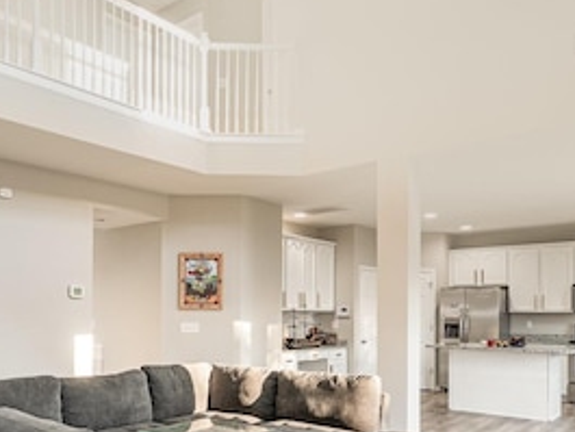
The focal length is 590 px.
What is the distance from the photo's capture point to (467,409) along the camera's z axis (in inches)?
299

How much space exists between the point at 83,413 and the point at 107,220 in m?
3.12

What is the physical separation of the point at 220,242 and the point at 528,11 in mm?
3564

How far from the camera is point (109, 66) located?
652cm

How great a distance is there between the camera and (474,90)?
5030 millimetres

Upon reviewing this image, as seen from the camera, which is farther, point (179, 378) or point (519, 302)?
point (519, 302)

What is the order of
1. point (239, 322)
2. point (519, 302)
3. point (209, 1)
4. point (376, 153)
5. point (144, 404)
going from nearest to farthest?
1. point (144, 404)
2. point (376, 153)
3. point (239, 322)
4. point (209, 1)
5. point (519, 302)

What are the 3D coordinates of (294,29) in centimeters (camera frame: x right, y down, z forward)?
(1, -189, 646)

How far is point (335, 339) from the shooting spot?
29.5 ft

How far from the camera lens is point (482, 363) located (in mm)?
7598

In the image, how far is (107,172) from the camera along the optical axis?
556 centimetres

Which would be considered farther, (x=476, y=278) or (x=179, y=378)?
(x=476, y=278)

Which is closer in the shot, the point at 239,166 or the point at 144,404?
the point at 144,404

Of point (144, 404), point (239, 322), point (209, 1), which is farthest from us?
point (209, 1)

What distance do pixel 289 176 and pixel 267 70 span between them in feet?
4.80

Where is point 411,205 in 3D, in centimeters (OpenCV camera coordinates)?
(103, -6, 536)

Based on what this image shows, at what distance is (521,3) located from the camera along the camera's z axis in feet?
16.0

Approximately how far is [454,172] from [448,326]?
4.56 metres

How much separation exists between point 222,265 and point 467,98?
9.89ft

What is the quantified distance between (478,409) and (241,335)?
3.25 metres

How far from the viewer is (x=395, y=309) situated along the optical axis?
5.18 m

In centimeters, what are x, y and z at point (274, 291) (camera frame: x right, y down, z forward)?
(-19, 95, 712)

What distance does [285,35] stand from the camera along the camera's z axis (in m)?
6.63
